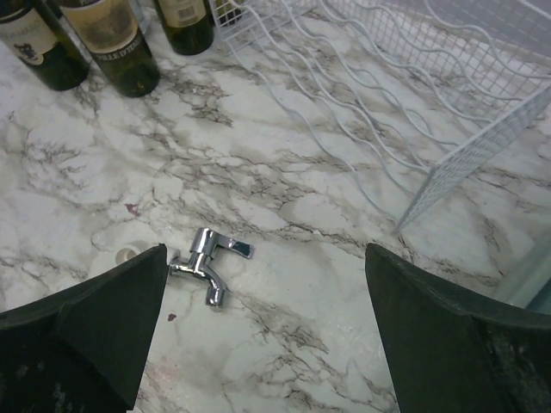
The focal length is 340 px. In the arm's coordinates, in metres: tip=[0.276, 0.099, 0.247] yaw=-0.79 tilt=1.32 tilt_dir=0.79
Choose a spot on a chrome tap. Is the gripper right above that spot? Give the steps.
Chrome tap: pixel (207, 238)
Spot straight below the gripper: (285, 323)
Offset right in the picture ≈ -0.082 m
Offset up in the picture ≈ 0.087 m
Picture right, in the arm's axes = (cos(yaw), sin(yaw)) = (cos(-0.79), sin(-0.79)) = (0.704, -0.710)
Picture up, in the arm's axes = (-sin(yaw), cos(yaw)) = (0.710, 0.704)
Move = offset right · picture right + offset up · picture up = -0.082 · (0.704, -0.710) + 0.087 · (0.710, 0.704) = (0.004, 0.119) m
Goal = tip + move = (0.276, 0.099) + (0.004, 0.119) = (0.280, 0.218) m
Length of the move = √(0.004² + 0.119²) = 0.119 m
Lined up (within 0.02 m)? 0.119 ≥ 0.02, so no
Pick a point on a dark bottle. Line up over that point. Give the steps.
Dark bottle: pixel (184, 19)
Spot straight below the gripper: (285, 323)
Offset right in the picture ≈ -0.129 m
Offset up in the picture ≈ 0.398 m
Picture right, in the arm's axes = (cos(yaw), sin(yaw)) = (cos(-0.79), sin(-0.79)) = (0.704, -0.710)
Picture up, in the arm's axes = (-sin(yaw), cos(yaw)) = (0.710, 0.704)
Move = offset right · picture right + offset up · picture up = -0.129 · (0.704, -0.710) + 0.398 · (0.710, 0.704) = (0.192, 0.372) m
Goal = tip + move = (0.276, 0.099) + (0.192, 0.372) = (0.468, 0.471) m
Length of the move = √(0.192² + 0.372²) = 0.419 m
Lined up to begin with (within 0.02 m)? 0.419 ≥ 0.02, so no
